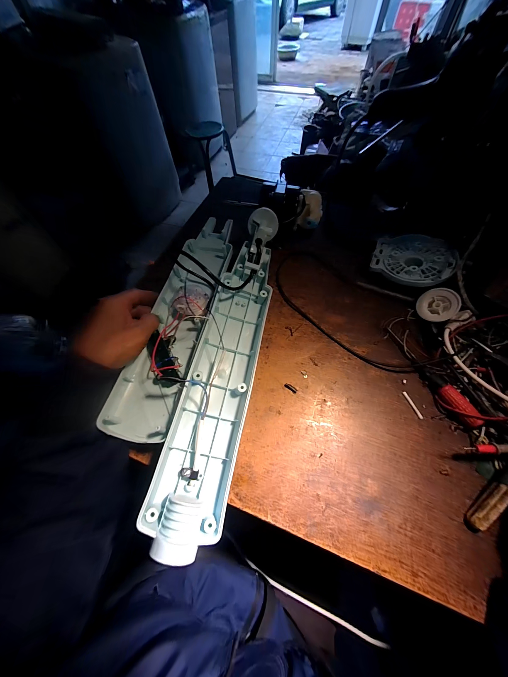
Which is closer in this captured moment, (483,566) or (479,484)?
(483,566)

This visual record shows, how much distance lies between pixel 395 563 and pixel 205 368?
0.993 ft

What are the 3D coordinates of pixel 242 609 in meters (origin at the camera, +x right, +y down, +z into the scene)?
(-0.019, 0.426, 0.366)

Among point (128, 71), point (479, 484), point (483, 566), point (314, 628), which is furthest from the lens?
point (128, 71)

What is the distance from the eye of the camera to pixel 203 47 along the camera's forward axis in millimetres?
1773

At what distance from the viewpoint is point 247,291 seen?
38.9 cm

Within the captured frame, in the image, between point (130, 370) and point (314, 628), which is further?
point (314, 628)

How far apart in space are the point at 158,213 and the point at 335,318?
5.494 feet

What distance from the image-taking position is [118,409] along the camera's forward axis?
28.9cm

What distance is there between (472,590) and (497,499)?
9.3cm

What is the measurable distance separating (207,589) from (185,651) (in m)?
0.197

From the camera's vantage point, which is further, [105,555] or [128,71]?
[128,71]

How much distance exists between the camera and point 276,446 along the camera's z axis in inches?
11.62

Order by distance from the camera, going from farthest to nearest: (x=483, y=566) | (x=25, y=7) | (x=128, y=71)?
(x=25, y=7) → (x=128, y=71) → (x=483, y=566)

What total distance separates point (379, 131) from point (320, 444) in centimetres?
188.7

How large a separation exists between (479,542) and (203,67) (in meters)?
2.949

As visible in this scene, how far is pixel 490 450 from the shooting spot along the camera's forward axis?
259 millimetres

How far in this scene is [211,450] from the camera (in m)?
0.285

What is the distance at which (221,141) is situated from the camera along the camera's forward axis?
2.252 m

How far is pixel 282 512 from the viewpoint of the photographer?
26.4 cm

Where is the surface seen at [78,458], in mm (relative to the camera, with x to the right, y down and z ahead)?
(-186, 127, 246)

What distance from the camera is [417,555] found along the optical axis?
249mm

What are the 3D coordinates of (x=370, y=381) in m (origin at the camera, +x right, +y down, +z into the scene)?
(0.166, 0.061, 0.333)
